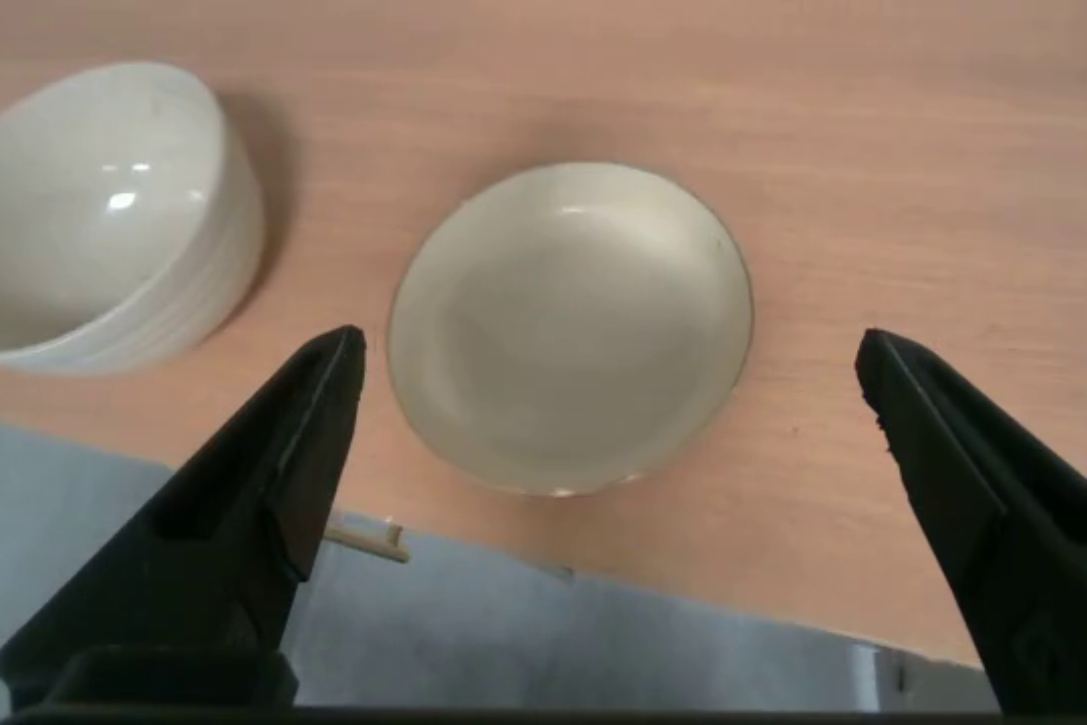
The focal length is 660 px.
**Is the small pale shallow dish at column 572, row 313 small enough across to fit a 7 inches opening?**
yes

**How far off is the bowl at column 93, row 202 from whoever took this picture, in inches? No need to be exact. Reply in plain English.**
The z-distance from the camera to the bowl at column 93, row 202 is 13 inches.

